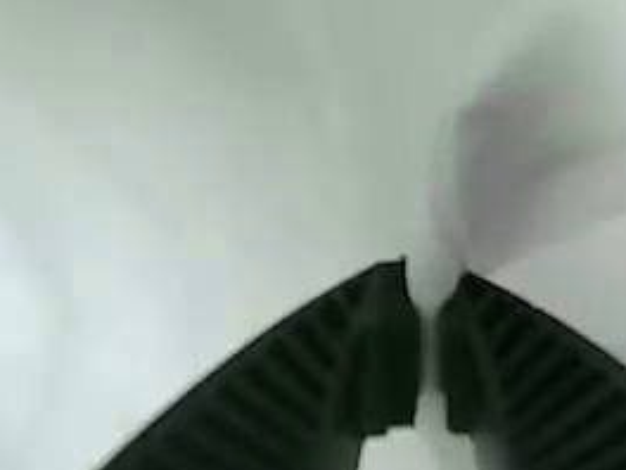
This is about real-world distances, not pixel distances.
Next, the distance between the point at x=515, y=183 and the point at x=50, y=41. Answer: ~70 mm
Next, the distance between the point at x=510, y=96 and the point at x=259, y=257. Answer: ~49 mm
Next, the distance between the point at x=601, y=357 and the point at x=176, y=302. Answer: ~75 mm
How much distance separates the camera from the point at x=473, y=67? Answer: ~144 mm
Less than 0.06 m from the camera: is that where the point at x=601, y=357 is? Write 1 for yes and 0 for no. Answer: 0
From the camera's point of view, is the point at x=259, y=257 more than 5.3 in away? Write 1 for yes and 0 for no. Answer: 1
